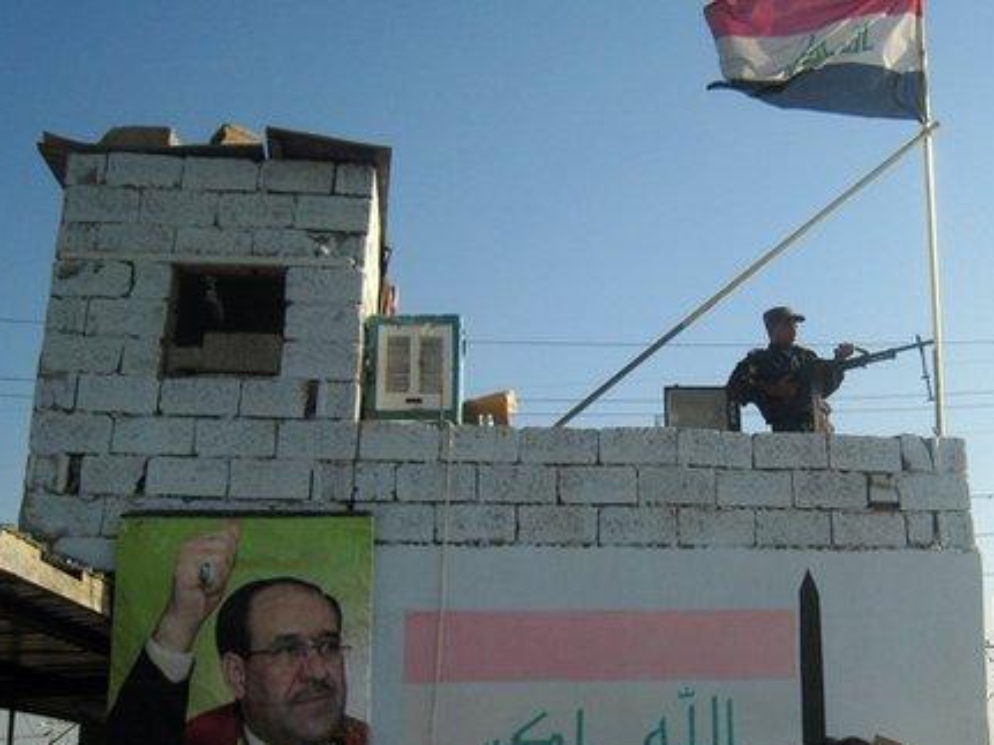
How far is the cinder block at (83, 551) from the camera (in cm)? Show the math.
Edge pixels: (51, 548), (115, 552)
Actual size ≈ 38.7 cm
Size in pixels = √((115 - 51)² + (552 - 548)²) = 64 px
Focal length ≈ 1280 px
Distance = focal length × actual size / size in pixels = 1280 × 38.7 / 64 = 774.0 cm
